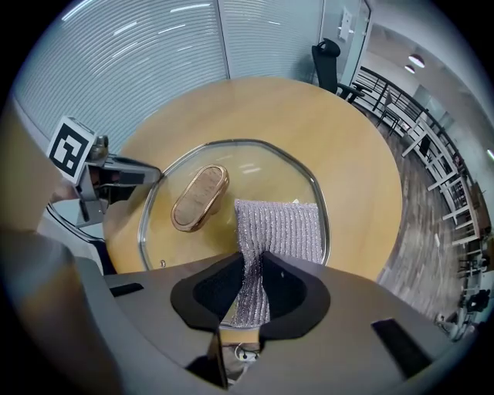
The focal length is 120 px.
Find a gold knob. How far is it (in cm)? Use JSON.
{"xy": [199, 198], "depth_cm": 10.7}
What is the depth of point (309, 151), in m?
0.210
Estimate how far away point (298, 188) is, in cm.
17.7
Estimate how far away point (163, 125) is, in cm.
32.3
